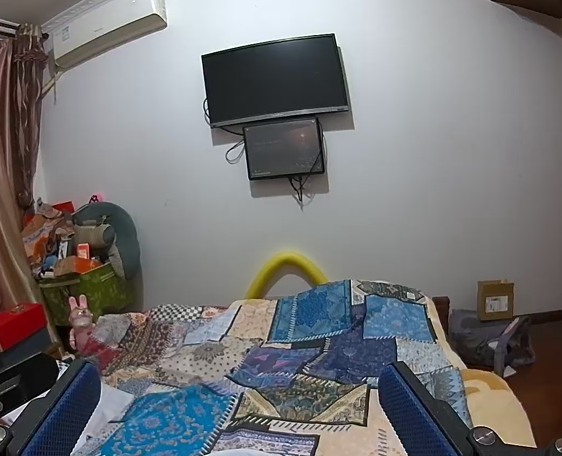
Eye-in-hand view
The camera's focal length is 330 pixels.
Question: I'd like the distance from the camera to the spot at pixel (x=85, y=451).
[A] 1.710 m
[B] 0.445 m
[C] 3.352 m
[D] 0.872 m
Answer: B

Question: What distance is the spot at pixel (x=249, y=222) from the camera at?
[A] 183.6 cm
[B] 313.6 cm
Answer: A

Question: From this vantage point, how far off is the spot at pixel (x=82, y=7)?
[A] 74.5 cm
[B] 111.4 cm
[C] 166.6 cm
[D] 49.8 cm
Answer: C

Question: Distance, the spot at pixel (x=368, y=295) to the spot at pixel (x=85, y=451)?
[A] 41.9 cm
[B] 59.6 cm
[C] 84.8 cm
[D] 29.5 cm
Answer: C

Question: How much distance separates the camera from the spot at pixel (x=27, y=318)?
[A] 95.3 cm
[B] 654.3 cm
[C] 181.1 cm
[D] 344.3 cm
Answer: A

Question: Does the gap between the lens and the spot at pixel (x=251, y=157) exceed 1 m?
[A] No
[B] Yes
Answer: B

